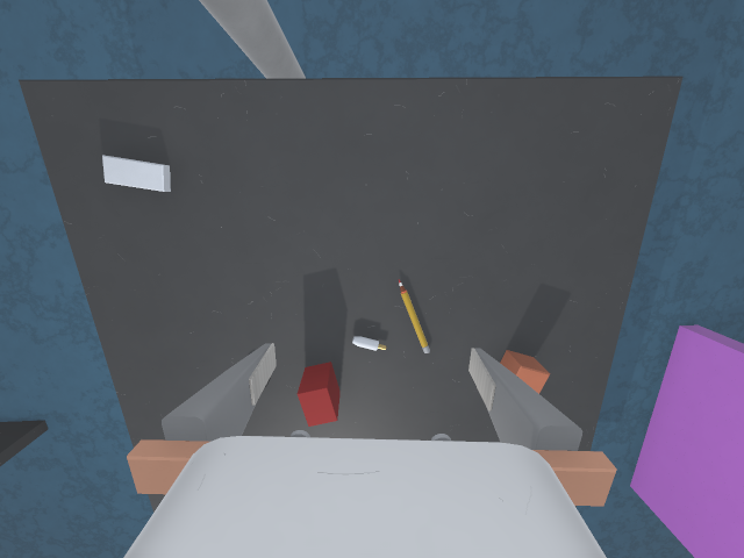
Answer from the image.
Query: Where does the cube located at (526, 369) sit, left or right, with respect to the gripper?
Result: right
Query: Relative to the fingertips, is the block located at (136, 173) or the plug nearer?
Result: the plug
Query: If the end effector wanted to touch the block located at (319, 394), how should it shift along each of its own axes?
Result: left: 5.9 cm; down: 14.6 cm; forward: 15.6 cm
